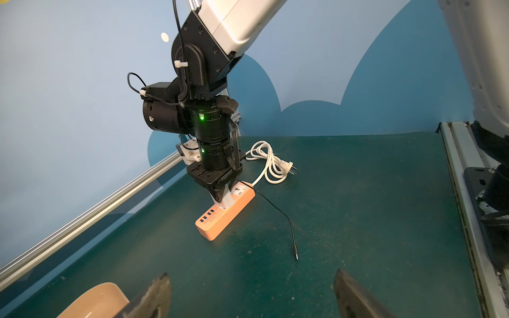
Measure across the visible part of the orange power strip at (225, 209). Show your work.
Physical span ≈ 13.9 cm
Edges: (201, 234), (248, 186)
Span in the image = √((248 - 201)² + (234 - 186)²) = 67 px
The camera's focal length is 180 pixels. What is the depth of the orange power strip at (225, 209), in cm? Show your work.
Distance = focal length × physical span / span in the image = 180 × 13.9 / 67 = 37.3 cm
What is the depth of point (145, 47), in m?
0.538
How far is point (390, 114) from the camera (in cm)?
49.7
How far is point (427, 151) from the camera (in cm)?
40.3
